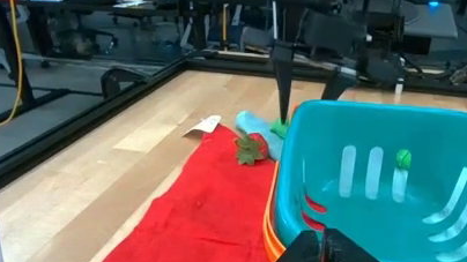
Input: Which side edge, left or right, could the small teal plastic basket at <458, 218> reach only after the longer sideways trip?
Output: Left
Input: Turning the image 90 degrees clockwise, in which half would the small teal plastic basket at <458, 218> land, bottom or top?
Output: Bottom
